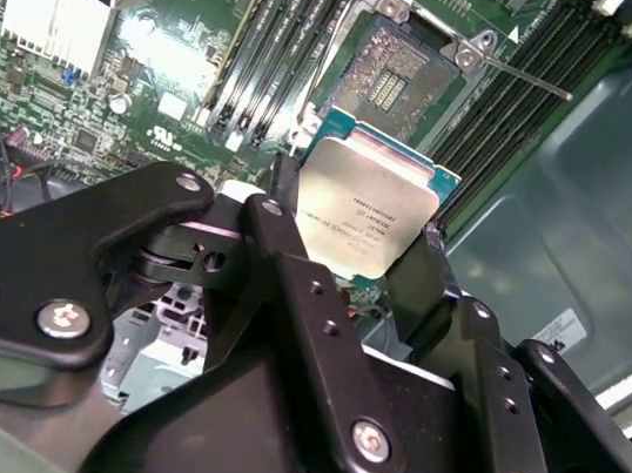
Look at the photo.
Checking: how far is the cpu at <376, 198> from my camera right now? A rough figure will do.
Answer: ~14 cm
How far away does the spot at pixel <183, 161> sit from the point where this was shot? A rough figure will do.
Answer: ~27 cm
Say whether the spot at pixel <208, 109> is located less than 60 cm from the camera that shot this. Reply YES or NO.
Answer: YES
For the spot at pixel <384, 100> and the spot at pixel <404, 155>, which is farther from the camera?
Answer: The spot at pixel <384, 100>
